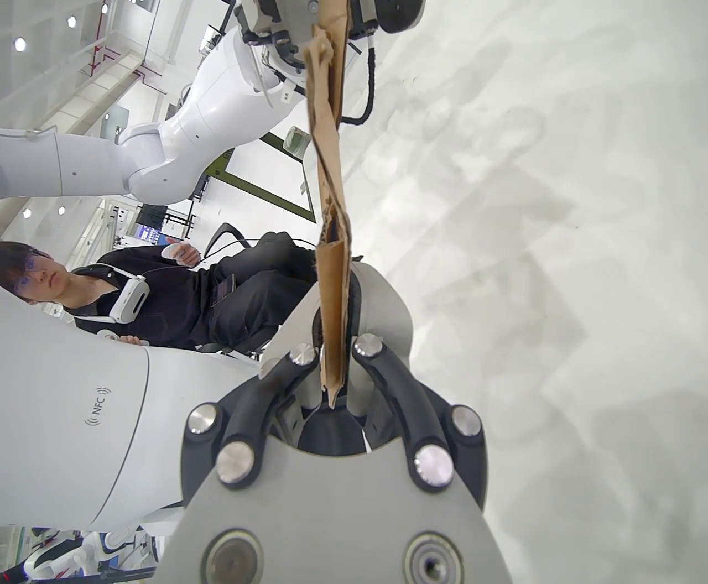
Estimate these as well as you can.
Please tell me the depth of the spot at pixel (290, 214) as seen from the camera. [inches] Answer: Roughly 87.1 in.
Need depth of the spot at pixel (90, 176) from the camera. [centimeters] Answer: Roughly 37.3 cm.
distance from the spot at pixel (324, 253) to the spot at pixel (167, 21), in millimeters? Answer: About 7300 mm apart.
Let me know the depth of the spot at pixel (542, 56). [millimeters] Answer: 196 mm or so.
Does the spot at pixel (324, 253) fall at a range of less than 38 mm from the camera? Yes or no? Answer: No.
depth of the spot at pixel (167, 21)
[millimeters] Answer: It's about 4483 mm away.
